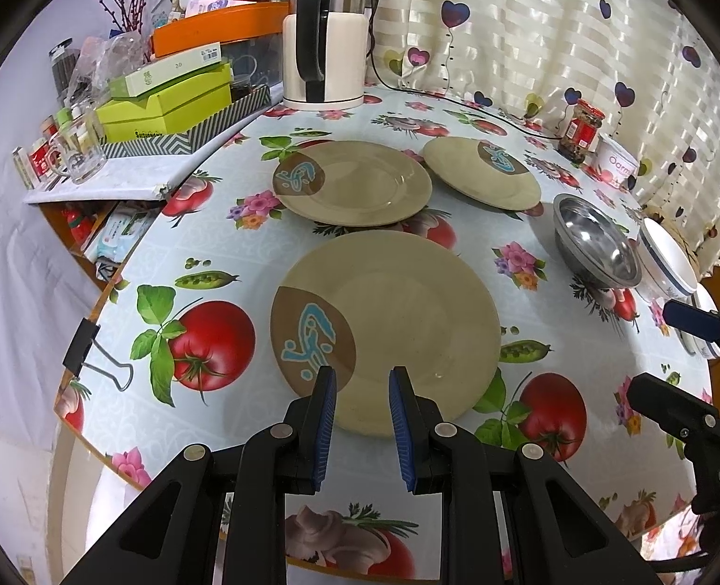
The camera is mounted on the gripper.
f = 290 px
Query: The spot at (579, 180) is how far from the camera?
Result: Measured from the camera, the spot at (579, 180) is 37.5cm away.
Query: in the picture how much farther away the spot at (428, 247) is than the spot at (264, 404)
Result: The additional distance from the camera to the spot at (428, 247), beyond the spot at (264, 404), is 6.0cm.
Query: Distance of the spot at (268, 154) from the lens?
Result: The depth at the spot at (268, 154) is 30.8cm.
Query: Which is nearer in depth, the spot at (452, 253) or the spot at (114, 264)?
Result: Comparing the spot at (452, 253) and the spot at (114, 264), the smaller distance from the camera belongs to the spot at (452, 253).
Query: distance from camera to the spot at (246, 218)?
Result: Looking through the camera, the spot at (246, 218) is about 24.1cm away.
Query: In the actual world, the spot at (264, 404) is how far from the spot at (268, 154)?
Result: Measured point to point, the spot at (264, 404) and the spot at (268, 154) are 28.5cm apart.
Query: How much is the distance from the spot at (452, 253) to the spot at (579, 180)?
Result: As the crow flies, the spot at (452, 253) to the spot at (579, 180) is 38.6cm.
